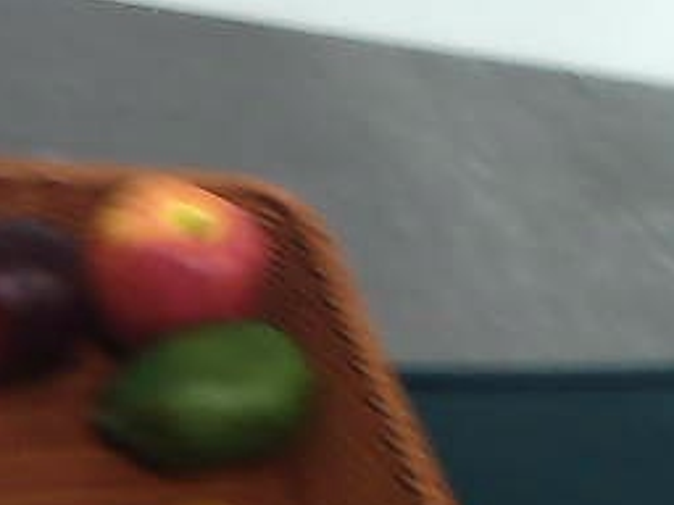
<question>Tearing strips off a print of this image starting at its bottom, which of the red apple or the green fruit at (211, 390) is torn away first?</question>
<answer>the green fruit</answer>
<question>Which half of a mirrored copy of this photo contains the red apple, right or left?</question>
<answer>right</answer>
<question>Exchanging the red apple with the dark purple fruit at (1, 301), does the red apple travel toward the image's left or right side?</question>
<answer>left</answer>
